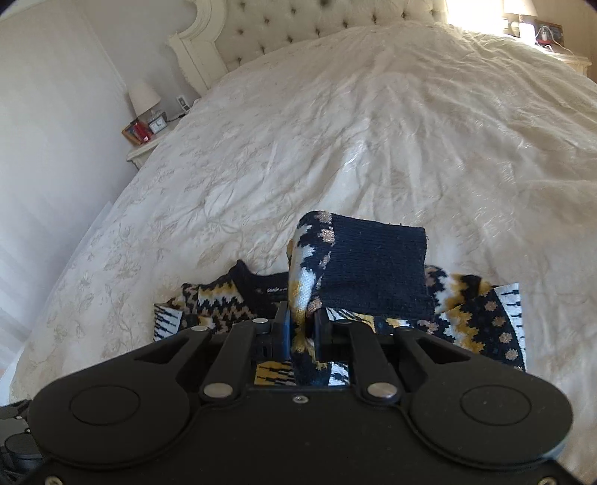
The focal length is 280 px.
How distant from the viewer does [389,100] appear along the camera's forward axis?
60.0 cm

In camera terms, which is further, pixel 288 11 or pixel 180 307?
pixel 288 11

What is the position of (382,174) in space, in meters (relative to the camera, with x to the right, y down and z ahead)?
(0.125, -0.108, 0.411)

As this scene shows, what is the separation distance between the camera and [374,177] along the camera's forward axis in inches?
16.34

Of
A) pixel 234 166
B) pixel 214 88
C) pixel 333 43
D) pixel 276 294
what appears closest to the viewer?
pixel 276 294

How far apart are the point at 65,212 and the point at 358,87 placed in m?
1.522

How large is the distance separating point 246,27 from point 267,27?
11.5 cm

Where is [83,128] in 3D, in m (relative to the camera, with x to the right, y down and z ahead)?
(-1.316, -0.698, 1.185)

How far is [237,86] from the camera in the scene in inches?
42.38

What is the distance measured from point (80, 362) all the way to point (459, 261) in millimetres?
629

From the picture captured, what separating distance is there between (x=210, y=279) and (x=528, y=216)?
1.447 feet

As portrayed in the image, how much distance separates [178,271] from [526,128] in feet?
2.211

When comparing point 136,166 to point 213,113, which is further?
point 136,166

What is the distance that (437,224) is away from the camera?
0.314 meters

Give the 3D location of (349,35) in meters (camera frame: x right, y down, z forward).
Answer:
(0.209, -0.913, 0.952)

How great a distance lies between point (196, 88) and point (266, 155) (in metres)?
1.265

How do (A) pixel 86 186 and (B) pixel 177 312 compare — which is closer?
(B) pixel 177 312

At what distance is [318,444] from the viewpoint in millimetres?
42

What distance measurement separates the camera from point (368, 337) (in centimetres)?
8.4

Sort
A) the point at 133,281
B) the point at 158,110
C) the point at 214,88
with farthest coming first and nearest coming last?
1. the point at 158,110
2. the point at 214,88
3. the point at 133,281

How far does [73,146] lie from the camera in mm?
1133

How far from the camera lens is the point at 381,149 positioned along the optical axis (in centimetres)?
46.2

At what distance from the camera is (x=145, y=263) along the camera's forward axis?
484 mm
